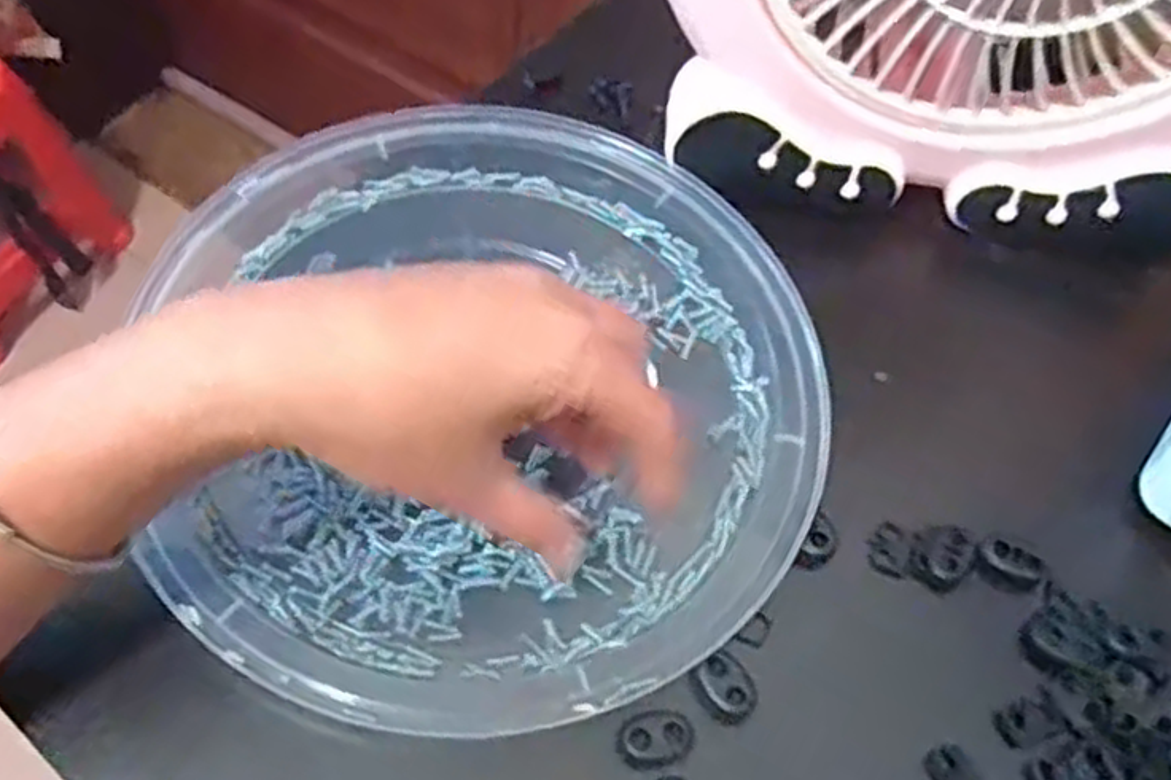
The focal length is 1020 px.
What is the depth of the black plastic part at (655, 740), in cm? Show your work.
Endpoints: (615, 740), (695, 740)
Actual size ≈ 2.4 cm
Size in the image = 695 - 615 = 80 px
Depth = focal length × actual size / size in the image = 1020 × 2.4 / 80 = 30.6 cm
